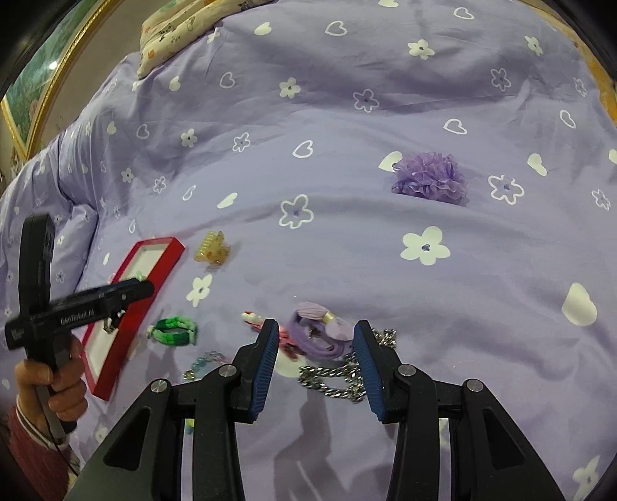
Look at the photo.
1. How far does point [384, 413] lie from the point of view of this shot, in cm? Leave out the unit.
6.3
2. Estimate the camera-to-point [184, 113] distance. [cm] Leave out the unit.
38.8
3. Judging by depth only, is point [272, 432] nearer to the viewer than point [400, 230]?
yes
